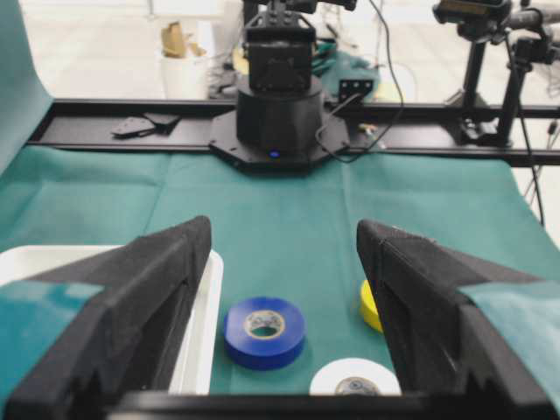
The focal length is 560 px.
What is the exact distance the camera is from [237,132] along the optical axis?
0.830 meters

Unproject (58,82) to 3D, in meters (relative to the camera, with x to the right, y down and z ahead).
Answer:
(-1.092, -0.632, 2.855)

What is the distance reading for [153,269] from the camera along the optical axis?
0.115m

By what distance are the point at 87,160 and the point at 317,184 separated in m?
0.336

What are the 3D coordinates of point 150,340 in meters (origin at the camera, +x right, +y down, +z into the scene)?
(-0.029, 0.032, 0.133)

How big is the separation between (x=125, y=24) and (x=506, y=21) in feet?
11.761

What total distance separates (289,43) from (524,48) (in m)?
0.343

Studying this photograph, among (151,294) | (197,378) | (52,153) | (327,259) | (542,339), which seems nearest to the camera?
(542,339)

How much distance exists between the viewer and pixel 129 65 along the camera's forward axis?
3.123 meters

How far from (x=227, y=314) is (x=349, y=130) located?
18.73 inches

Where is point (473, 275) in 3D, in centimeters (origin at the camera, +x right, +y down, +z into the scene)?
(3.9, 1.3, 10.7)

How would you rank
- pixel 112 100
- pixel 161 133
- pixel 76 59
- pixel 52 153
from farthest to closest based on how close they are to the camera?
pixel 76 59 > pixel 112 100 > pixel 161 133 > pixel 52 153

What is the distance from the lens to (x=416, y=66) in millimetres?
2945

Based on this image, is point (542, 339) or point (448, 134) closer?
point (542, 339)

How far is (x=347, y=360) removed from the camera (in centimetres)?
46.8

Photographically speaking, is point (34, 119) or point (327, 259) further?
point (34, 119)

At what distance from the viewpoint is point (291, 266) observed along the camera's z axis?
1.987 feet

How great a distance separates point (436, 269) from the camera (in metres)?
0.112

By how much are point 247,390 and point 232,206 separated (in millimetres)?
293

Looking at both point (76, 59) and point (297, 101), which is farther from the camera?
point (76, 59)

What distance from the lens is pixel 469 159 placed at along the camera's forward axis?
834mm

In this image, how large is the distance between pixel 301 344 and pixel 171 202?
299 millimetres

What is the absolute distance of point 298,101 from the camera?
2.488 feet
